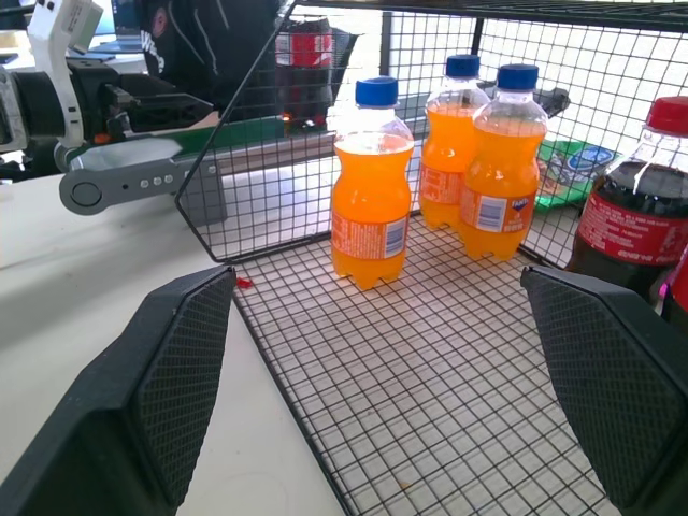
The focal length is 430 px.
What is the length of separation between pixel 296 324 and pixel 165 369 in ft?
0.86

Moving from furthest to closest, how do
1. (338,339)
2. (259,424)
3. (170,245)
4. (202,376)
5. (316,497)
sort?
(170,245) > (338,339) > (259,424) > (316,497) > (202,376)

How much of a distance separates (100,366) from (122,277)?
35.1cm

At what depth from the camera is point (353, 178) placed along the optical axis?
0.30 meters

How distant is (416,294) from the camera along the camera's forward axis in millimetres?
353

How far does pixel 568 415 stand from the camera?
0.270ft

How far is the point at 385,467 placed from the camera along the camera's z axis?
0.750 ft

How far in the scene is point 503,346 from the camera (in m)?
0.30

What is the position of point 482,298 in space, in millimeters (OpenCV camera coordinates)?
(117, 33, 347)

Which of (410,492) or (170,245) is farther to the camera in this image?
(170,245)

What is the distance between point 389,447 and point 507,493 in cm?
6.4

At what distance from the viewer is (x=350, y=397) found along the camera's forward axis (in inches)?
10.51

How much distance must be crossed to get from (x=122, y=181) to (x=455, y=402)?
0.33m

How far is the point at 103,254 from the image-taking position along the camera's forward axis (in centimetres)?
40.6

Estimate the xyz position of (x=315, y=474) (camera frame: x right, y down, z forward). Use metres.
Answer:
(-0.013, 0.116, 0.226)

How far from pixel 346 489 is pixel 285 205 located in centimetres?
31.0

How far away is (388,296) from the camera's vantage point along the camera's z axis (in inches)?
13.81

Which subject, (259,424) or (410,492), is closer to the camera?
(410,492)

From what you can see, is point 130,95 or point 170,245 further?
point 170,245

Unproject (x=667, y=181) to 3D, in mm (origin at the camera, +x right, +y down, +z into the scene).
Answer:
(191, -44, 245)

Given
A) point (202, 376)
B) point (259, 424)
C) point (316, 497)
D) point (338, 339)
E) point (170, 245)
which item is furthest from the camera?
point (170, 245)

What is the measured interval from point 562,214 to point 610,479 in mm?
434

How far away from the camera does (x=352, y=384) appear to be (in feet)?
0.91
